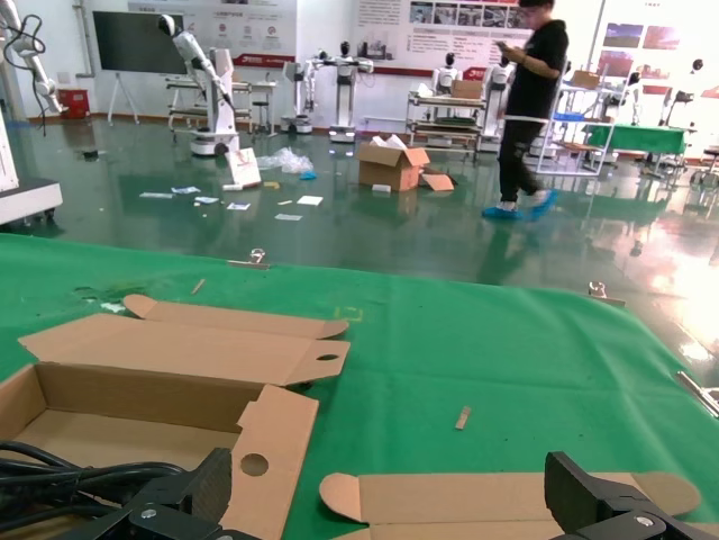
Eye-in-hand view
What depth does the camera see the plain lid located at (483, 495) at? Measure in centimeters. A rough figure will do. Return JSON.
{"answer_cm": 36}
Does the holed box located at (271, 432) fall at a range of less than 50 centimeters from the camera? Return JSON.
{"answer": true}
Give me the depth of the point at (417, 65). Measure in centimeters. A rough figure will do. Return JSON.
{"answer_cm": 538}
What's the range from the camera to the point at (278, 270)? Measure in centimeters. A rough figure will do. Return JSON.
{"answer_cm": 74}
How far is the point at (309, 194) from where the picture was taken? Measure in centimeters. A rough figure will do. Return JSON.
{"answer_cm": 385}
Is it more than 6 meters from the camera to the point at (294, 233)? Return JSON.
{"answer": false}
